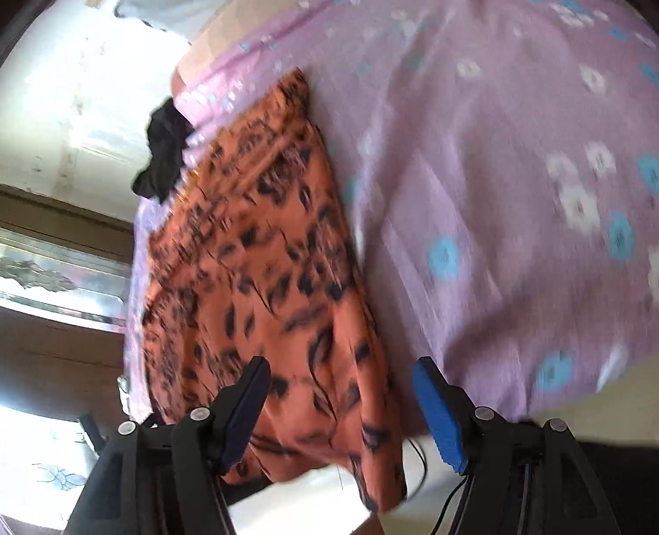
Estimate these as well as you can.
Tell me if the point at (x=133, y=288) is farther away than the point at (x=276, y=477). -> Yes.
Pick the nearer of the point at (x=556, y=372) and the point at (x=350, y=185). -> It's the point at (x=556, y=372).
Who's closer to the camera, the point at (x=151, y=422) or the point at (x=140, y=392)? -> The point at (x=151, y=422), by the look of it.
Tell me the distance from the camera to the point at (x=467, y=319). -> About 4.9 inches.
